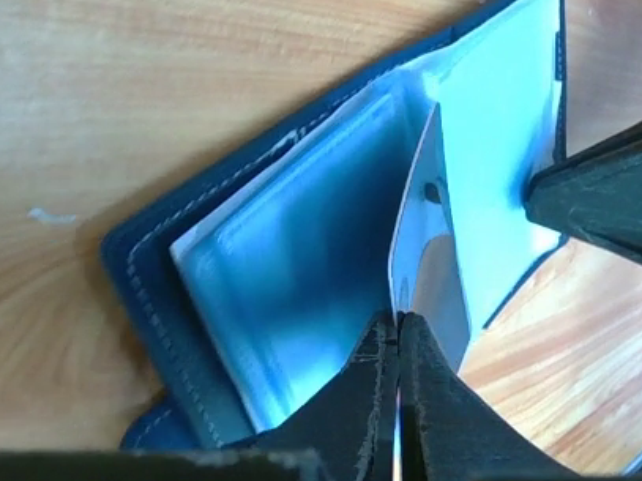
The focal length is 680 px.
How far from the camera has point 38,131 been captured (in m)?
0.111

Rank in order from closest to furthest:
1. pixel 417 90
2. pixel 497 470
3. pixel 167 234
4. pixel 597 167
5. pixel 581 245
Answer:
pixel 497 470, pixel 167 234, pixel 417 90, pixel 597 167, pixel 581 245

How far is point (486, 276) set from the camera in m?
0.206

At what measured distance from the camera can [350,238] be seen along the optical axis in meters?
0.157

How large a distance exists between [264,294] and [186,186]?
2.7cm

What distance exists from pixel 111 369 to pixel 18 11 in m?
0.063

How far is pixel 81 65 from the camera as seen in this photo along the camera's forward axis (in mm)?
113

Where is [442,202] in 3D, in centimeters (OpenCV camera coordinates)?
(3.2, -1.0, 17.7)

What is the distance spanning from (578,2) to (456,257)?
0.339 feet

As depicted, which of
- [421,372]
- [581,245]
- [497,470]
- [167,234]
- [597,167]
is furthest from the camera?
[581,245]

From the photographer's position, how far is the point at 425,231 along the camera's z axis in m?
0.170

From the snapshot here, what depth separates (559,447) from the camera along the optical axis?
317 mm

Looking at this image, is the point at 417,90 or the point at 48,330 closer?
the point at 48,330

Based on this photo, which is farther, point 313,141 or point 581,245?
point 581,245

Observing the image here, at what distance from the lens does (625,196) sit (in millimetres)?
195

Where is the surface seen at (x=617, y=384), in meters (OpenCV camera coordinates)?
(0.165, 0.080, 0.361)

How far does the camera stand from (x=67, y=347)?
0.124m

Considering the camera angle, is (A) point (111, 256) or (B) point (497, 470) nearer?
(B) point (497, 470)

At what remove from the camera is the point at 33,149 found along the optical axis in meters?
0.112

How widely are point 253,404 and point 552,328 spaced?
17.1 centimetres

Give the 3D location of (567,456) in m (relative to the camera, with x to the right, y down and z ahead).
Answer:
(0.124, 0.109, 0.328)

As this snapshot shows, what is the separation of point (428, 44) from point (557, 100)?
0.066 m

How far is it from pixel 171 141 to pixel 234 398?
54 millimetres
